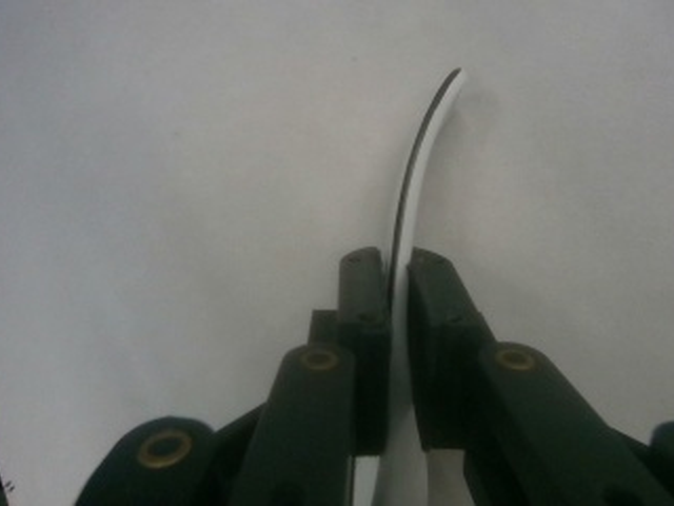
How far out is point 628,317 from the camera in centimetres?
10.2

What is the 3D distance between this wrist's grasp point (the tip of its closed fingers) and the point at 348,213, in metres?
0.022

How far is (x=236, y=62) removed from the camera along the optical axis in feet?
0.460

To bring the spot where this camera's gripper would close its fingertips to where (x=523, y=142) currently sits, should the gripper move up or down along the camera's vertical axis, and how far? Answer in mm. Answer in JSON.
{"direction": "up", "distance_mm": 35}

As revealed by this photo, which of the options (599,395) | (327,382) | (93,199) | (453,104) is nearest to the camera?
(327,382)

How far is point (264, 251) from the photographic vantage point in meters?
0.126

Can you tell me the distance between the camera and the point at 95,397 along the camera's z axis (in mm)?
130

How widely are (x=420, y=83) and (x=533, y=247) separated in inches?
2.12

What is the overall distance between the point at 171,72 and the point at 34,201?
0.060 metres

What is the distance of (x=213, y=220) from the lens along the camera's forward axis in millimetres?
132

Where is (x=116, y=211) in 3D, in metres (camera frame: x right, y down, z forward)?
(-0.066, -0.012, 0.140)

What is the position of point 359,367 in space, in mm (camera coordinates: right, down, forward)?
(4, 18, 73)

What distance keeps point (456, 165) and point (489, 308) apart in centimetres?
3.8

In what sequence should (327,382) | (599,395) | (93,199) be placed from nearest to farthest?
(327,382) < (599,395) < (93,199)

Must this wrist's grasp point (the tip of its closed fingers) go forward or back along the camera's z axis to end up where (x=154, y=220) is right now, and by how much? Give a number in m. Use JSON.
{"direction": "forward", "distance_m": 0.024}

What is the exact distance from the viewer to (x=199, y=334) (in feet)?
0.414

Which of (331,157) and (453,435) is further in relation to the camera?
(331,157)

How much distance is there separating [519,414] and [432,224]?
0.066 m

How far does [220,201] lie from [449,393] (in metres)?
0.087

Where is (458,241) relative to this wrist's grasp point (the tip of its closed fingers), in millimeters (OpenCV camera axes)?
(18, -9, 3)

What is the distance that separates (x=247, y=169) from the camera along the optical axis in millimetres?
132

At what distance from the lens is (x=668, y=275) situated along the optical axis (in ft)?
0.335

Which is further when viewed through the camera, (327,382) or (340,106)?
(340,106)

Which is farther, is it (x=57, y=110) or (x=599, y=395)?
(x=57, y=110)

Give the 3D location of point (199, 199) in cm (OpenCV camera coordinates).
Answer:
(-4.0, -1.6, 13.4)

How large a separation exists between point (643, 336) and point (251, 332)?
0.310 ft

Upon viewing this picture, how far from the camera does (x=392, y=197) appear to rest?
0.121 meters
